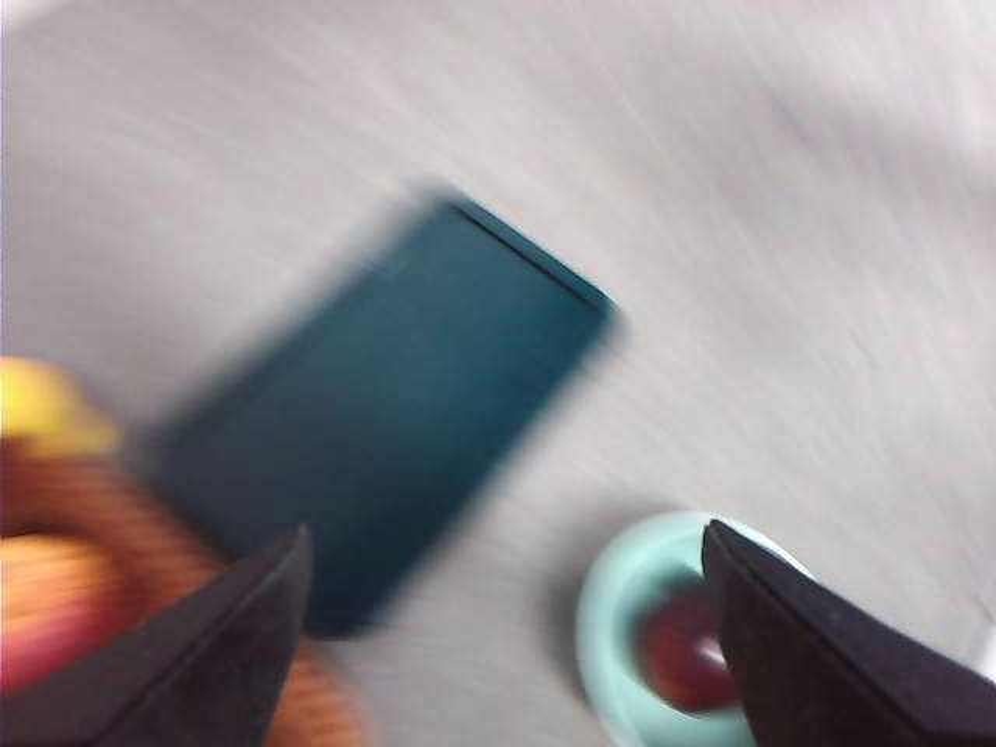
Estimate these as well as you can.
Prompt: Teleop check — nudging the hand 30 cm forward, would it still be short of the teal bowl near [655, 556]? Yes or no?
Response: No.

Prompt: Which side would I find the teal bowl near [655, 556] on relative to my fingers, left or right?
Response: Right.

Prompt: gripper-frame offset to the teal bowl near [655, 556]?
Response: Right 7.8 cm, down 15.5 cm and forward 21.9 cm.

